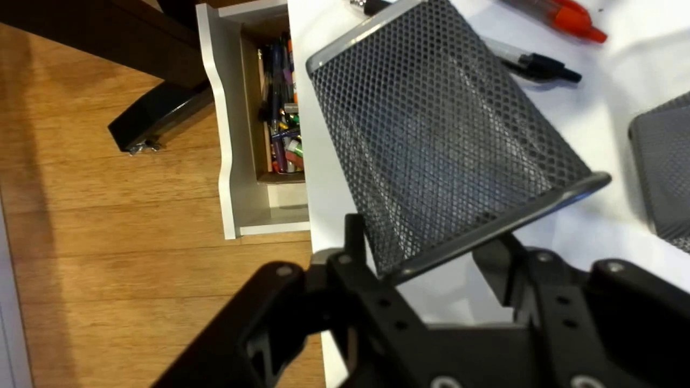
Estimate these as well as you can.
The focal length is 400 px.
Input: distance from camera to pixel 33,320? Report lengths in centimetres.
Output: Somewhere near 128.3 centimetres.
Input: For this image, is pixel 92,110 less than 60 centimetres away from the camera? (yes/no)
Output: no
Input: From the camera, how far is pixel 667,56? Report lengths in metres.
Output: About 0.218 metres from the camera.
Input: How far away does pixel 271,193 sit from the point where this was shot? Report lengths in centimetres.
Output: It's 67.0 centimetres away.
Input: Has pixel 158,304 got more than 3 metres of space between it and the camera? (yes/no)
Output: no
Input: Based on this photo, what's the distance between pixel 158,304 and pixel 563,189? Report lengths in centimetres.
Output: Straight line: 129.5 centimetres.
